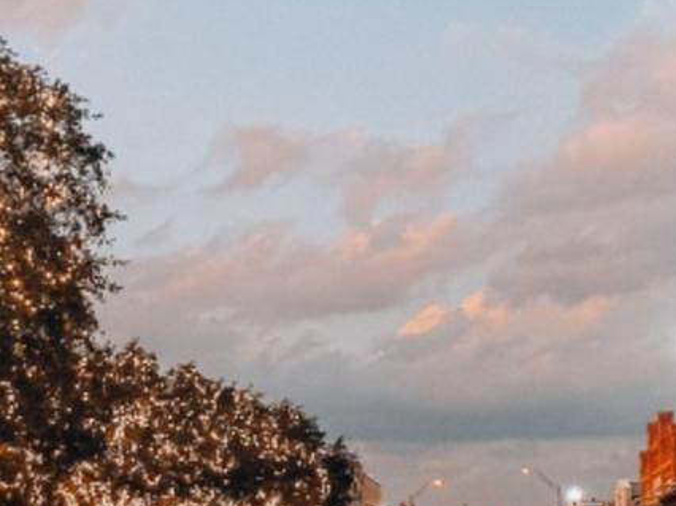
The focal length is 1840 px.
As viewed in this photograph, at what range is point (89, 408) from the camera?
31332 millimetres

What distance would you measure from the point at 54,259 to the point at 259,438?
35251 millimetres

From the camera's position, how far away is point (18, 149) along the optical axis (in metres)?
25.3

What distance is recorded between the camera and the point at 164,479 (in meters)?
49.7

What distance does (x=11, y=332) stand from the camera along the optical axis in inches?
1002

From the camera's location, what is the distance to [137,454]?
4782 centimetres

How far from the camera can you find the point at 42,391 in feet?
89.7

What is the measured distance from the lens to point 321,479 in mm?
71875

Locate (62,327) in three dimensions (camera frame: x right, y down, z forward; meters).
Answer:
(-4.08, 1.11, 27.06)

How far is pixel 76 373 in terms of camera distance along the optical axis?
2907 cm

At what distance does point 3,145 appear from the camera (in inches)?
978

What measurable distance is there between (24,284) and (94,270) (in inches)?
80.6

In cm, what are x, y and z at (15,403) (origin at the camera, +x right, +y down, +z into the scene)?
(-484, 226, 2733)

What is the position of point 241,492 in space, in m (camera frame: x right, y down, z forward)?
(-3.08, 7.68, 58.71)
